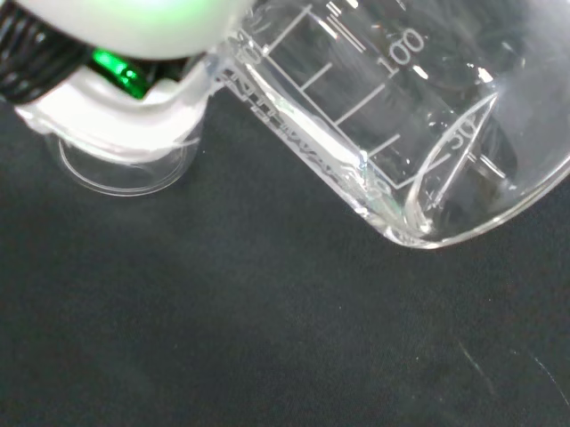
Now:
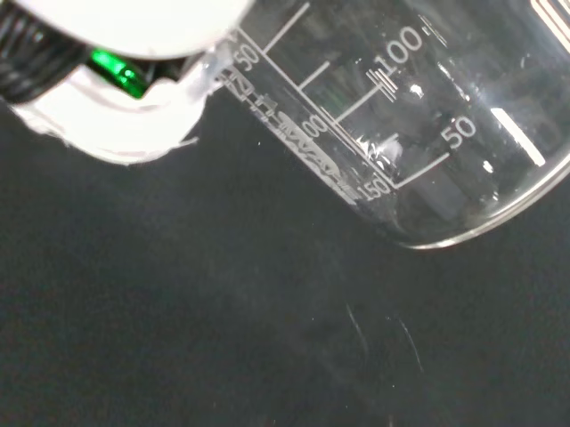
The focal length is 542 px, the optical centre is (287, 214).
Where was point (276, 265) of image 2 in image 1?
[362, 301]
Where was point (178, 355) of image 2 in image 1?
[262, 410]
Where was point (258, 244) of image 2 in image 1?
[337, 280]
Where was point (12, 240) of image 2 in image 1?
[78, 299]
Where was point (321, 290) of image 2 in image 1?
[422, 325]
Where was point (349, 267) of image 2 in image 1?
[452, 297]
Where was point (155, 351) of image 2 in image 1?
[235, 407]
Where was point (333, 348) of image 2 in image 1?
[450, 393]
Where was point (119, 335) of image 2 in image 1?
[194, 391]
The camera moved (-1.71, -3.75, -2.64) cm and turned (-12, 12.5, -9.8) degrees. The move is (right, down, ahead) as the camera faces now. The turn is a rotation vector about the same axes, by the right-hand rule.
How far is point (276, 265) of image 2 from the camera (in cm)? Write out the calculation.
Match in image 1: (362, 301)
Lens distortion: small
Corrected for the turn = (362, 301) rotated by (12, -12.5, 9.8) degrees = (237, 188)
Parallax in y = 188 - 265 = -77 px
Pixels from centre = 188 - 214 = -26 px
Depth = (focal length * move down - pixels from centre * move ahead) / parallax = (542 * (-3.75) - (-26) * (-2.64)) / (-77) = (-2032.5 - 68.64) / (-77) = -2101.14 / (-77) = 27.3 cm
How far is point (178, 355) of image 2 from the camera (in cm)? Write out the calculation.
Match in image 1: (262, 410)
Lens distortion: small
Corrected for the turn = (262, 410) rotated by (12, -12.5, 9.8) degrees = (121, 277)
Parallax in y = 277 - 355 = -78 px
Pixels from centre = 277 - 214 = 63 px
Depth = (focal length * move down - pixels from centre * move ahead) / parallax = (542 * (-3.75) - 63 * (-2.64)) / (-78) = (-2032.5 - (-166.32)) / (-78) = -1866.18 / (-78) = 23.9 cm
